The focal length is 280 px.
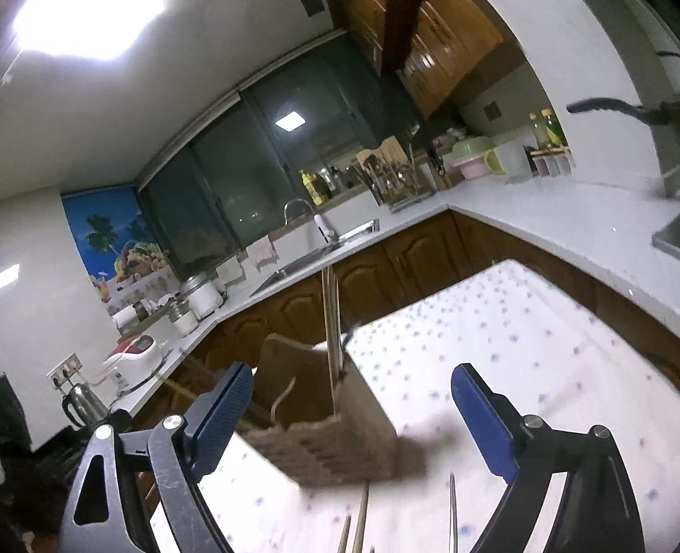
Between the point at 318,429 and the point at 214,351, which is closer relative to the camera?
the point at 318,429

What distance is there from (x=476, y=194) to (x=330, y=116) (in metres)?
1.26

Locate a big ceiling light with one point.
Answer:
[89,13]

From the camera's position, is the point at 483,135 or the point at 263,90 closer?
the point at 483,135

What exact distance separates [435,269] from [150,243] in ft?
7.60

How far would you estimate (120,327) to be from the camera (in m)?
1.35

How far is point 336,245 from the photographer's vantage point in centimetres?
163.5

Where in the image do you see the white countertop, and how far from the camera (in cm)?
[545, 214], 49.6 cm

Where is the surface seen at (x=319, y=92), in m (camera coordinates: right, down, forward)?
(-0.162, -1.354, 1.705)

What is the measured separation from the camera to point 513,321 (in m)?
0.36

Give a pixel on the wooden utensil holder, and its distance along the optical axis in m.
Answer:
(339, 429), 0.220 m

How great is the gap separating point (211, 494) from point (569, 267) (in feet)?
2.38

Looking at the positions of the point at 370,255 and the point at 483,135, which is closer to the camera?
the point at 370,255

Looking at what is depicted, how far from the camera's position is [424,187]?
5.138 feet

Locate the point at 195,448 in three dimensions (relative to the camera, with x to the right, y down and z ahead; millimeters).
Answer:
(-43, 50, 62)

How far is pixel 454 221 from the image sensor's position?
1.19 m

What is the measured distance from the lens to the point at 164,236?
2.18 meters

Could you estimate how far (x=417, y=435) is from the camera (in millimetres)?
279

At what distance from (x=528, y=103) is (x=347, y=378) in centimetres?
132.3

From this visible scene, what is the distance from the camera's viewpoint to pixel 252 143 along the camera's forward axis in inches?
74.07
